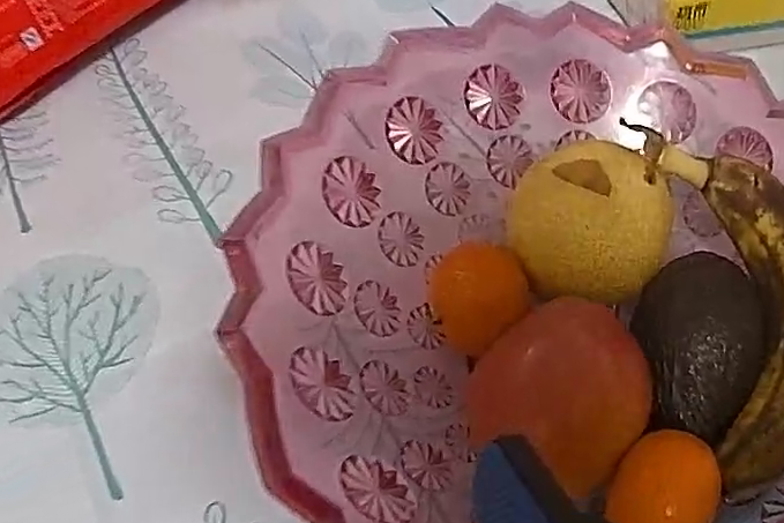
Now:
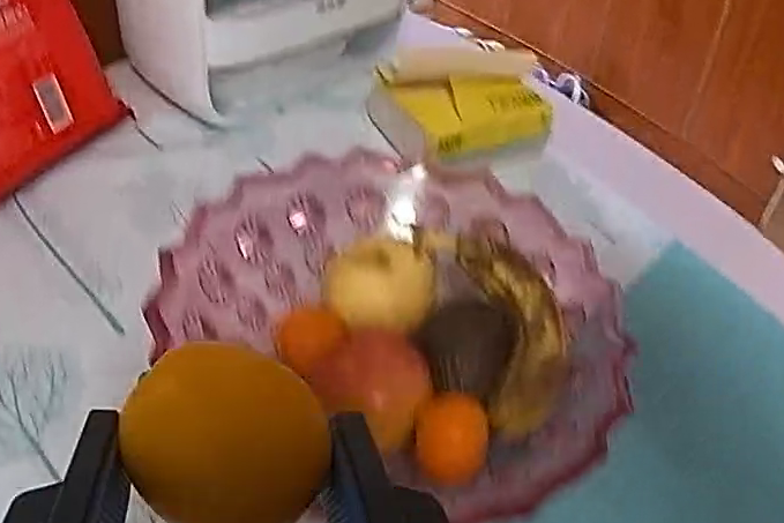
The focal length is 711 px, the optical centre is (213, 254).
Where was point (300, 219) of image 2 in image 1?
[483, 102]
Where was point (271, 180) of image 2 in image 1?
[445, 43]
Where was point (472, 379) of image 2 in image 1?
[706, 405]
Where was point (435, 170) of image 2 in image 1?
[678, 48]
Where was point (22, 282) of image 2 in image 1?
[102, 166]
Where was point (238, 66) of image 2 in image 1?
out of view
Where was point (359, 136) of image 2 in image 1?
out of view
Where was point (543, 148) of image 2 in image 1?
out of view
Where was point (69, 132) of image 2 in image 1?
out of view
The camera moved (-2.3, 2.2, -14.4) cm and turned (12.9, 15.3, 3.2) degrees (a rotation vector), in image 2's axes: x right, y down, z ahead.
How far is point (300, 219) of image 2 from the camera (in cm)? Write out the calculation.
In image 1: (483, 102)
Lens distortion: too large to triangulate
Depth ~ 47.0 cm
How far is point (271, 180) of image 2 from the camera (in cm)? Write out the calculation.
In image 1: (445, 43)
Lens distortion: too large to triangulate
Depth ~ 46.7 cm
